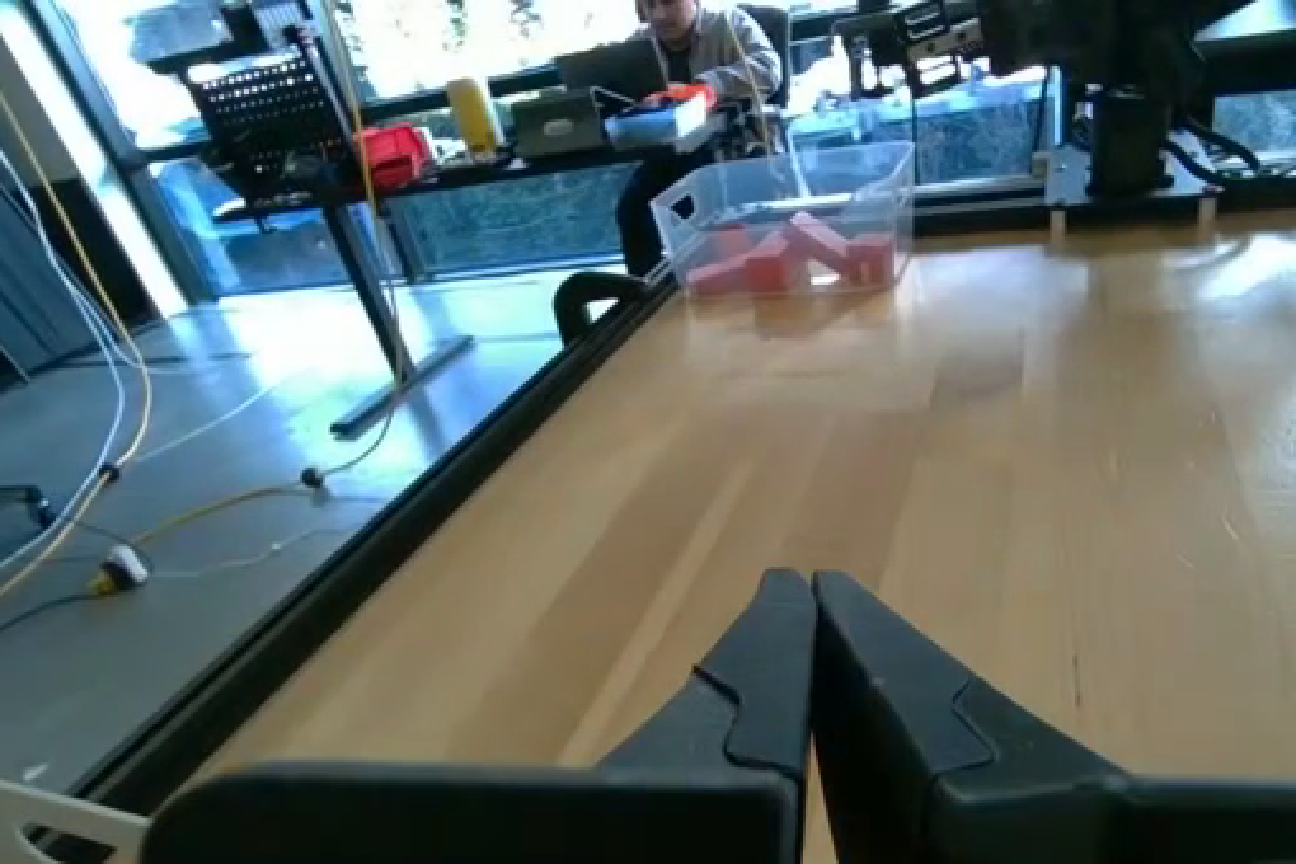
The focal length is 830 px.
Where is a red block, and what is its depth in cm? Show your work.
Position in the image: (809, 232)
Endpoints: (788, 225), (847, 255)
Apparent size = √((847 - 788)² + (255 - 225)²) = 66 px
Real size ≈ 5.1 cm
Depth = focal length × real size / apparent size = 830 × 5.1 / 66 = 64.1 cm
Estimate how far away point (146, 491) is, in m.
2.701
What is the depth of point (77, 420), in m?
3.526
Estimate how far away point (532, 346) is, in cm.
321.2
